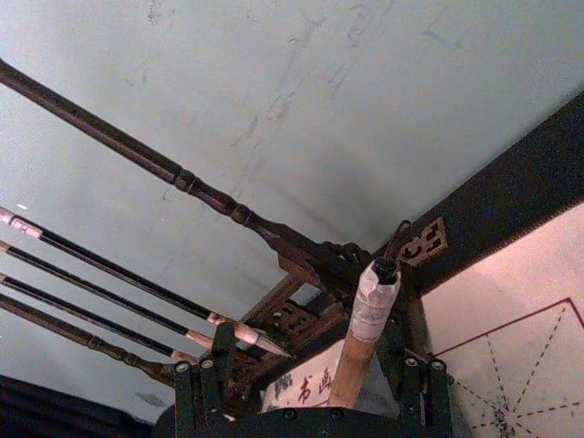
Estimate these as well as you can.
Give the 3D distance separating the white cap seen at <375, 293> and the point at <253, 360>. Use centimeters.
24.0 centimetres
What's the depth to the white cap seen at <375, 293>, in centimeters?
14.3 centimetres
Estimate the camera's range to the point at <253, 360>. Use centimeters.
34.6 centimetres
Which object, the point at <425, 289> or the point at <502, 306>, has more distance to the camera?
The point at <425, 289>
